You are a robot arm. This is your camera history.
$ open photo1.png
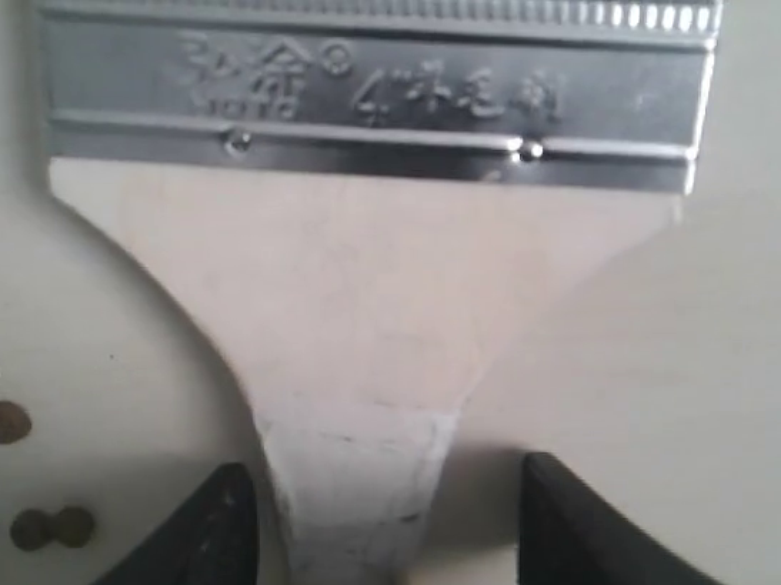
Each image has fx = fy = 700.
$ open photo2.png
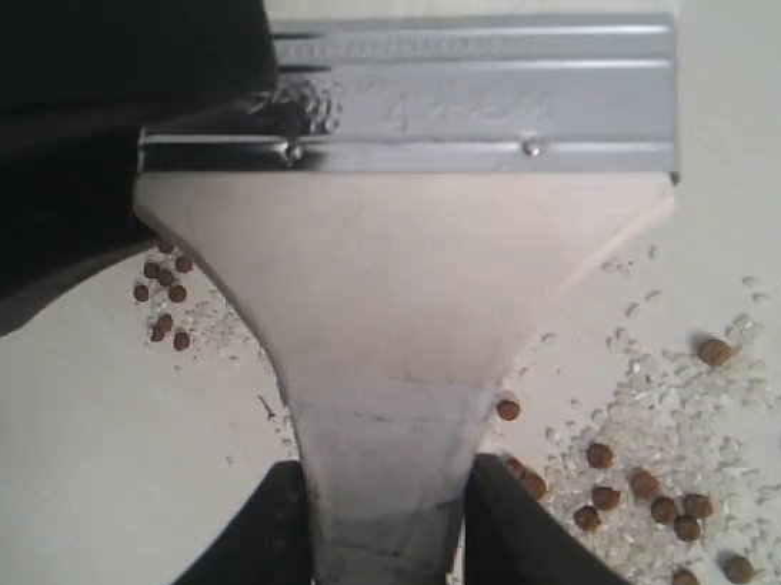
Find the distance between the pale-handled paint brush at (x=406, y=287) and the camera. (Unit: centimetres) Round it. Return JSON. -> {"result_cm": 9}
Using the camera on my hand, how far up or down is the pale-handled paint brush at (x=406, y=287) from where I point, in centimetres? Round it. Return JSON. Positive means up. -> {"up_cm": 4}
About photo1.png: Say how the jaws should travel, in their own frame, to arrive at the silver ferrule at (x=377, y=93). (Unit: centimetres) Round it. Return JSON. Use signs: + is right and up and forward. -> {"right_cm": 0, "up_cm": 7, "forward_cm": 0}
